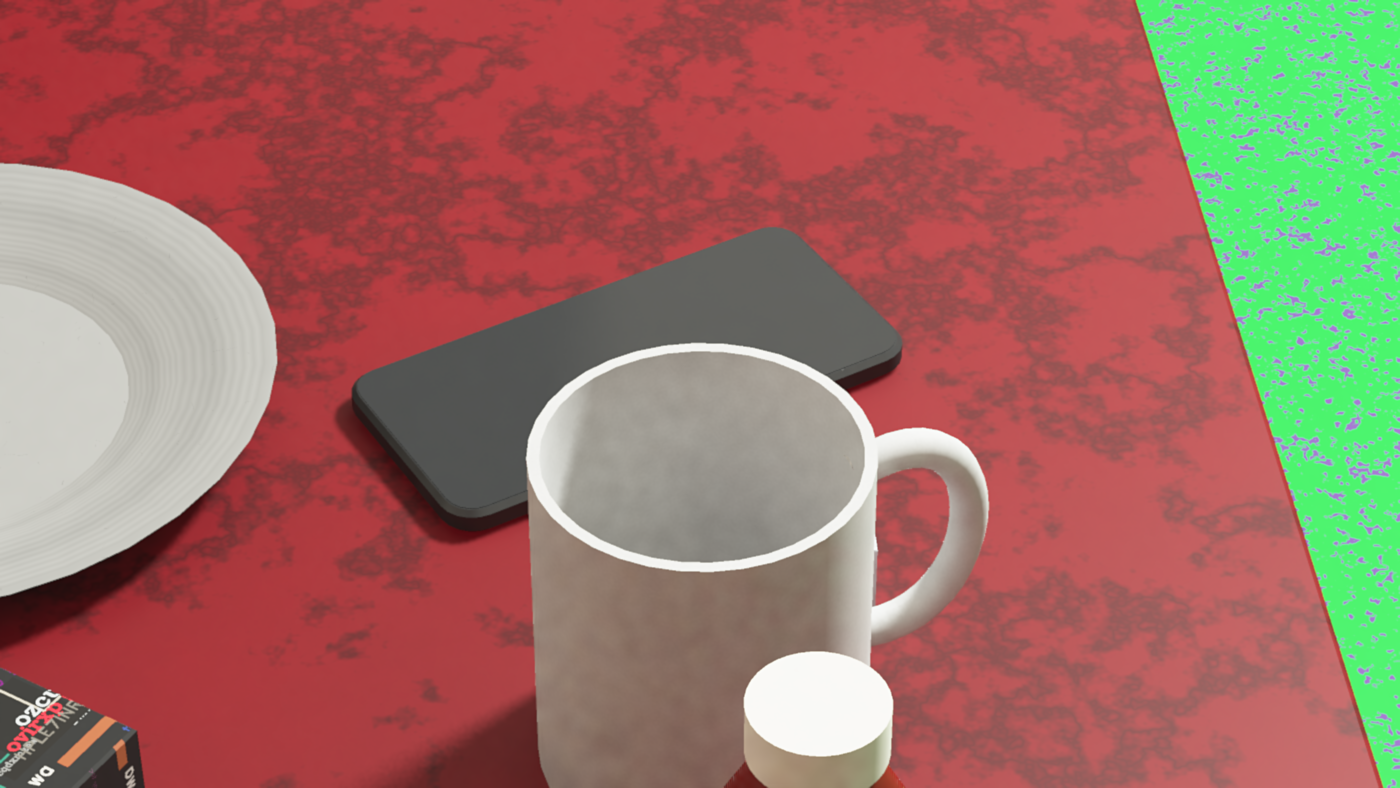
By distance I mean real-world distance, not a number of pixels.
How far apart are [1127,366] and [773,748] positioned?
0.377m

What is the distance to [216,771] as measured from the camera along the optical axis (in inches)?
38.14

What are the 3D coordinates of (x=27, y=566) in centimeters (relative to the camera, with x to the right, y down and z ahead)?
(-18.2, 4.7, 100.9)

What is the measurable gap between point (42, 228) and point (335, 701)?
0.219 metres

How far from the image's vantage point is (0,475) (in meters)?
1.053

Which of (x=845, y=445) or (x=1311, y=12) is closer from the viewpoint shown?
(x=845, y=445)

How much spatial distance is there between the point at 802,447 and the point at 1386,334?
1.434 m

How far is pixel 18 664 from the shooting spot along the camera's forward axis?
1000 mm

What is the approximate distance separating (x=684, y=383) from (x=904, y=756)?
115 mm

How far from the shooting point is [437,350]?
109.0cm

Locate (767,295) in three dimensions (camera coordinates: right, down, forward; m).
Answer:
(0.020, -0.029, 1.110)

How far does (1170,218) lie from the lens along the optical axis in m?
1.152

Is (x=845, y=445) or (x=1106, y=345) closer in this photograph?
(x=845, y=445)

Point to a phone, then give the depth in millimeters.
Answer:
[519,363], 1085 millimeters

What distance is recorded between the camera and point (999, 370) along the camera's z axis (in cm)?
109.5

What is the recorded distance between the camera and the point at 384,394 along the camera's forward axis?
107.4 centimetres

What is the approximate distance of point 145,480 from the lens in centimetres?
104.0

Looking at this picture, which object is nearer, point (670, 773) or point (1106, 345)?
point (670, 773)
